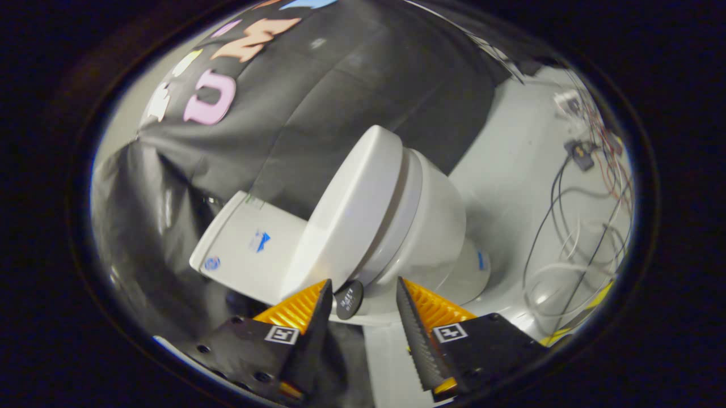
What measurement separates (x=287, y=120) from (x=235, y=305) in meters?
0.777

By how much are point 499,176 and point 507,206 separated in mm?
142

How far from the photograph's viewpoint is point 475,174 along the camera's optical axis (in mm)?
622

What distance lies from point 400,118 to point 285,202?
24.96 inches

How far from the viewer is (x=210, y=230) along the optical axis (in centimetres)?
39.7

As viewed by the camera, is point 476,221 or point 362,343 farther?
point 362,343

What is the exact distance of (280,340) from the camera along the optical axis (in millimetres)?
61

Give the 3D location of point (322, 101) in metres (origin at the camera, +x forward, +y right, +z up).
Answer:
(0.531, -0.158, 0.442)

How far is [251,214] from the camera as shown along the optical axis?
1.676 feet

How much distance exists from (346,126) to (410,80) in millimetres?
318

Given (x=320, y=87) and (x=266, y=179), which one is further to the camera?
(x=266, y=179)

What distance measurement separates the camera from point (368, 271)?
0.186m

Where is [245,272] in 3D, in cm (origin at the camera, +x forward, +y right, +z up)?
(39.8, -32.9, -19.0)

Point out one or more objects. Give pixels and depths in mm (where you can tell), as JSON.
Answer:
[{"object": "white tank", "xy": [249, 243], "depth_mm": 454}, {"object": "small dark round disc", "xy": [349, 299]}, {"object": "seat", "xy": [405, 209]}, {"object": "white toilet", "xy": [437, 226]}]

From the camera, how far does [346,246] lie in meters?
0.171

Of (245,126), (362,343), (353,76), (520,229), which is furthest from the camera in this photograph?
(362,343)

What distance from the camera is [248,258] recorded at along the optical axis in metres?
0.427

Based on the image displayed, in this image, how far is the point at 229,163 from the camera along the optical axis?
640 millimetres
